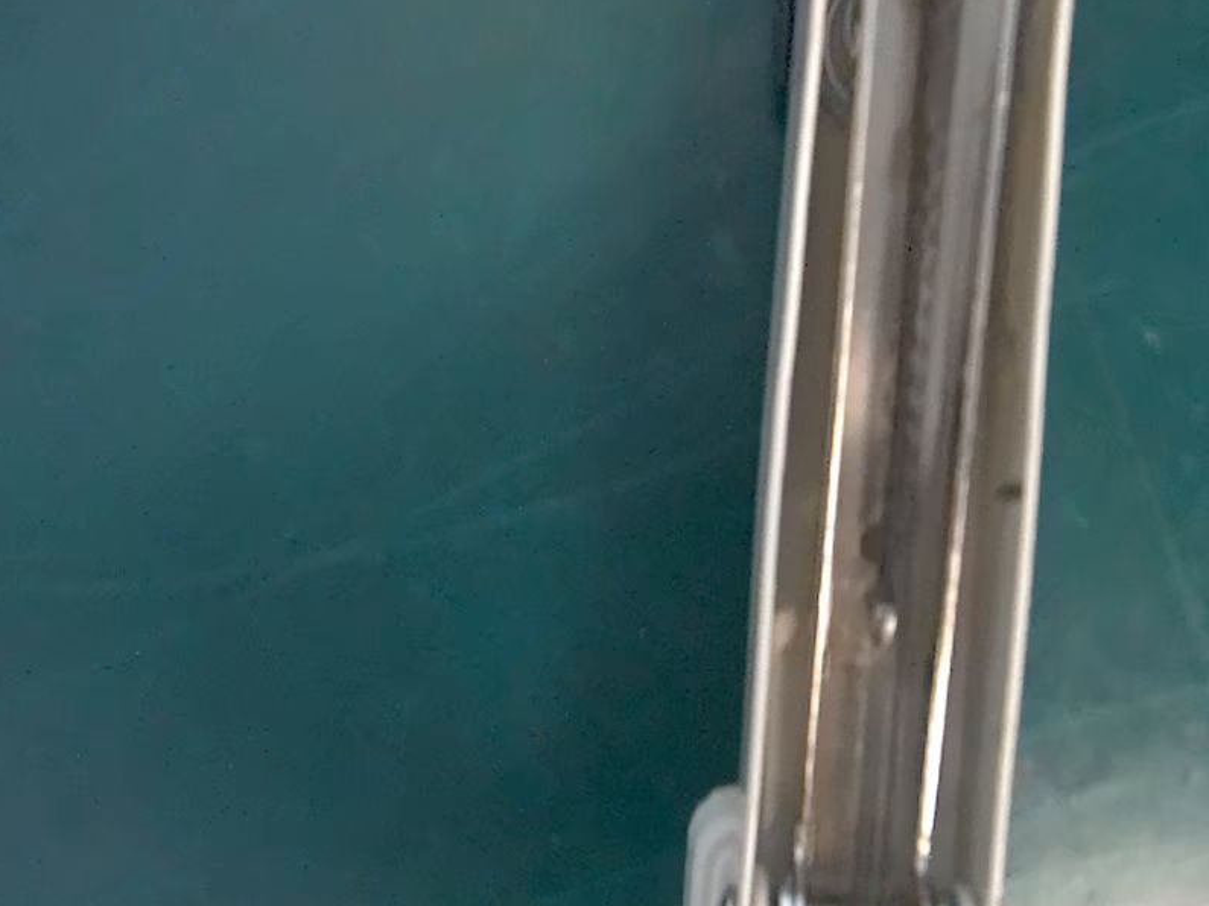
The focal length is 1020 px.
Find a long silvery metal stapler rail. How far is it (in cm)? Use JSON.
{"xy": [843, 862], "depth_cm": 10.6}
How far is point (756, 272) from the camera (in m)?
0.115
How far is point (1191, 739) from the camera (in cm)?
11.4
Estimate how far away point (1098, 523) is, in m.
0.113
